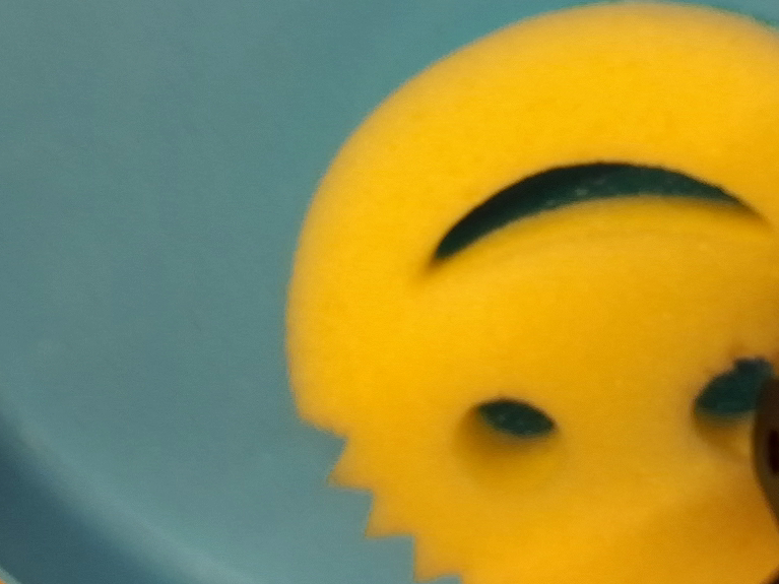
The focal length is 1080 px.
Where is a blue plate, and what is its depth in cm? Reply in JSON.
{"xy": [66, 44], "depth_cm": 18.3}
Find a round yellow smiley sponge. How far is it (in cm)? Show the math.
Location: (506, 360)
Endpoints: (438, 576), (749, 19)
Span in the image = √((749 − 438)² + (576 − 19)²) = 638 px
True span ≈ 10.0 cm
Depth = focal length × true span / span in the image = 1080 × 10.0 / 638 = 16.9 cm
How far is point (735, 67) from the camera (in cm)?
13.5
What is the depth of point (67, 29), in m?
0.182
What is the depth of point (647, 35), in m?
0.135
